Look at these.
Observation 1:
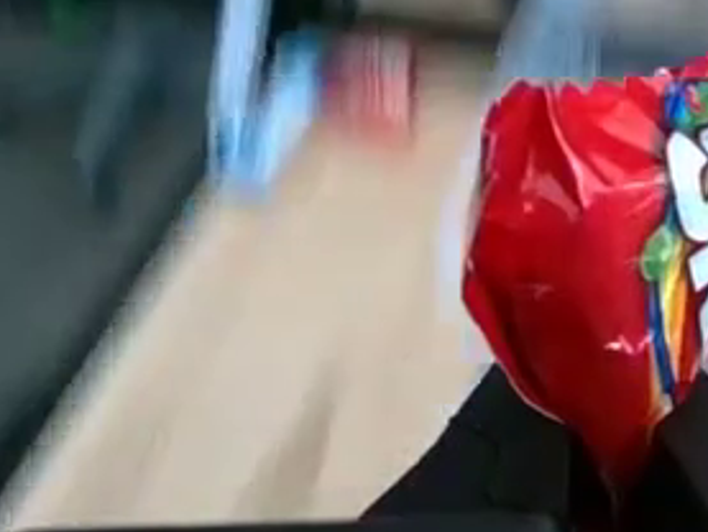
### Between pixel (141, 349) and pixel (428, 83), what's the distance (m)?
About 0.259m apart.

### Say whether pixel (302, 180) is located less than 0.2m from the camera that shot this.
no

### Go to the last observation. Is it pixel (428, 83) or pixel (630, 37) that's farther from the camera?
It would be pixel (428, 83).

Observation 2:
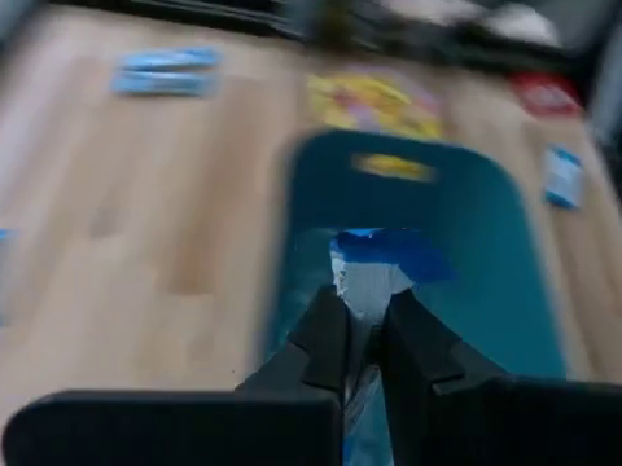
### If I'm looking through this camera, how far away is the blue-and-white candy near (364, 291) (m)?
Around 0.097m.

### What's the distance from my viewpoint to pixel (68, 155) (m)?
About 0.424m.

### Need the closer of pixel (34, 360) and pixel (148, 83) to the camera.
Looks like pixel (34, 360).

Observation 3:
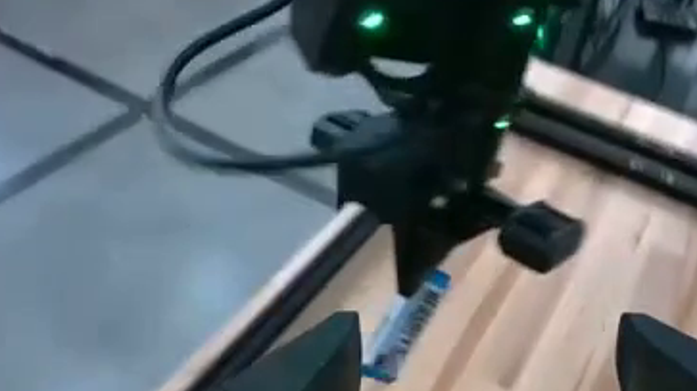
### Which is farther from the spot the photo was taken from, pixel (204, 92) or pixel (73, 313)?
Pixel (204, 92), I'd say.

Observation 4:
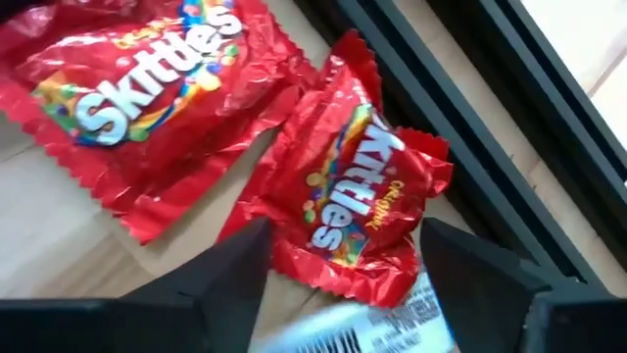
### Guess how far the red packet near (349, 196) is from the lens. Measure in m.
Maybe 0.106m.

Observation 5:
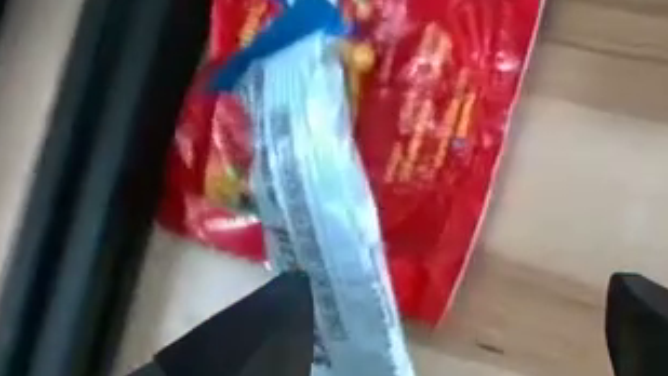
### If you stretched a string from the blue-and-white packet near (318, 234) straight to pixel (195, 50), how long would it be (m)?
Looks like 0.053m.

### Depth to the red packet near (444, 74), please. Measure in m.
Around 0.143m.

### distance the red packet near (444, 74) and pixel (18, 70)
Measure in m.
I get 0.106m.

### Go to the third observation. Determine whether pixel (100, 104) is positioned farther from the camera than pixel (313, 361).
yes

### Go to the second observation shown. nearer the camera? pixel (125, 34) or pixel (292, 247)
Looks like pixel (292, 247).

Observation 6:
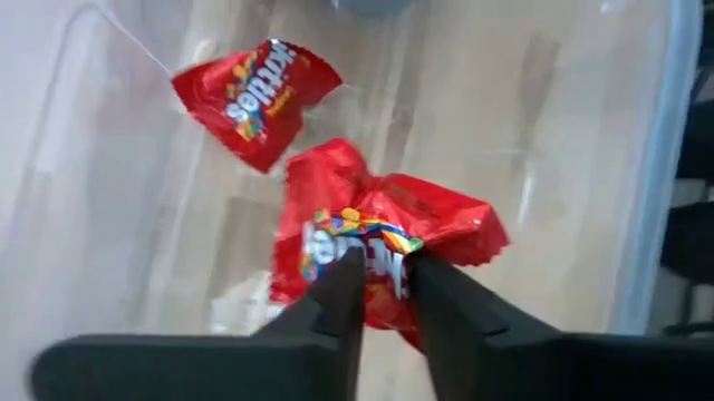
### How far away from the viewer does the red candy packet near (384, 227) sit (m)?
Looks like 0.096m.

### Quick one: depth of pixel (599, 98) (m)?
Estimated at 0.297m.

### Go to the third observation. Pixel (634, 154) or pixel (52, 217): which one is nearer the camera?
Pixel (634, 154) sits closer.

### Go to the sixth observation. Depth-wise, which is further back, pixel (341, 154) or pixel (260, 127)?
Pixel (260, 127) lies farther out.

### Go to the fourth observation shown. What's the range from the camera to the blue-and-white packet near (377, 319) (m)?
Roughly 0.114m.

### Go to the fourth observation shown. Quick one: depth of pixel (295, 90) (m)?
About 0.113m from the camera.

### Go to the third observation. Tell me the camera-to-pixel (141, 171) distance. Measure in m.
Around 2.015m.

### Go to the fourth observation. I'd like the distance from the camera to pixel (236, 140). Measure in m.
0.108m from the camera.

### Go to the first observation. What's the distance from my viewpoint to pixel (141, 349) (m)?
Close to 0.471m.

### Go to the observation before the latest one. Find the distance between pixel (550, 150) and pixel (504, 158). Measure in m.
The distance is about 0.010m.

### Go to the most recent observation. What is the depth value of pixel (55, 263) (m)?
Roughly 0.191m from the viewpoint.

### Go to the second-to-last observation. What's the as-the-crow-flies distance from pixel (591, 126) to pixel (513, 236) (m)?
I'd say 0.028m.

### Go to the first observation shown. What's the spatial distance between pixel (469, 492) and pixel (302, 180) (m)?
It comes to 0.479m.

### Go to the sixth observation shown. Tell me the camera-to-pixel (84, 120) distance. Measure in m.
Approximately 0.194m.

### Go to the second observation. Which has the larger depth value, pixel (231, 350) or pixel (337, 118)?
Pixel (337, 118) is further.

